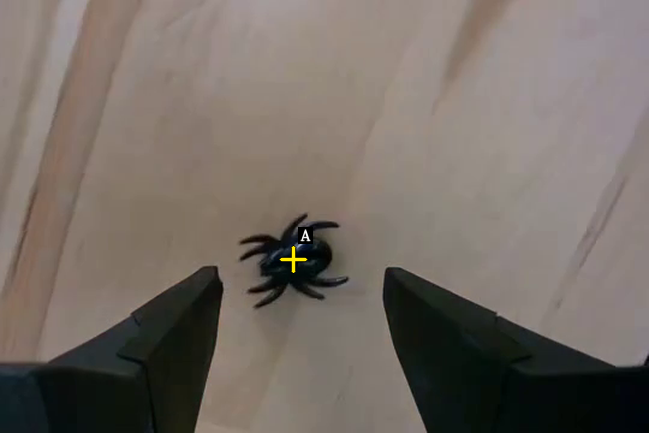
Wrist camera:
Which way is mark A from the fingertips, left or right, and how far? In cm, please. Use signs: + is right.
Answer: -0.3
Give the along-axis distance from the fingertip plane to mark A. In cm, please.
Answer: 1.6
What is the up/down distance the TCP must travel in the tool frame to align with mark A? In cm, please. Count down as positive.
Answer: -0.1
